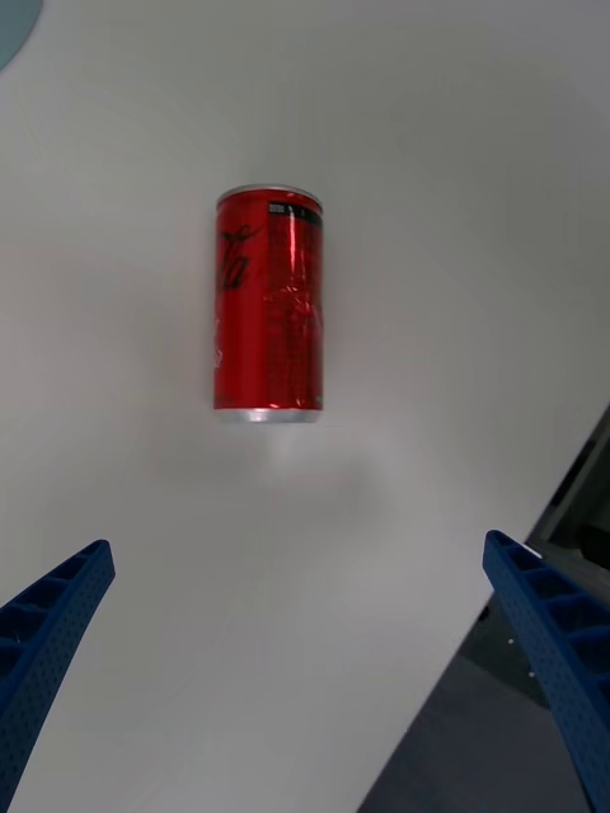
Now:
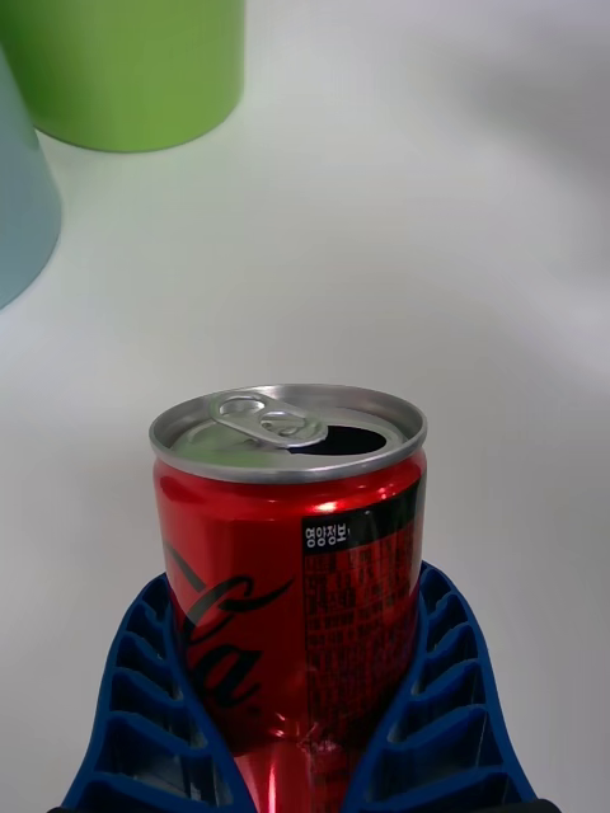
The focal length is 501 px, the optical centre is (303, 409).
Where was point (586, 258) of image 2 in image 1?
out of view
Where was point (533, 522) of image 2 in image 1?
[491, 236]
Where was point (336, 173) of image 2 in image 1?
out of view
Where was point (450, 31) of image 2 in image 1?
out of view
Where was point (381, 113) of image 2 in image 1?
out of view
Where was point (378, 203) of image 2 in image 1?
out of view
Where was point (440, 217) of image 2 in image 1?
out of view
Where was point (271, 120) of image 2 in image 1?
out of view
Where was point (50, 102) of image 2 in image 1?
out of view
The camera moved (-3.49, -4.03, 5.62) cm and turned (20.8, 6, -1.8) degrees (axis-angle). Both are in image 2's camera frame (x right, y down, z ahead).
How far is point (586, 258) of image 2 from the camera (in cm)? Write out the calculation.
In image 1: out of view, so can't triangulate
Depth ~ 30.1 cm
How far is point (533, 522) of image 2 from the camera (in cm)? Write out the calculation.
In image 1: (491, 236)
Lens distortion: small
Without the rotation = (491, 236) rotated by (-20.8, -6, 1.8) degrees = (427, 431)
Shift in x = 427 - 533 = -106 px
Pixels from centre = 427 - 303 = 124 px
Depth = (focal length * move right - pixels from centre * move ahead) / shift = (501 * (-3.49) - 124 * 5.62) / (-106) = (-1748.49 - 696.88) / (-106) = -2445.37 / (-106) = 23.1 cm
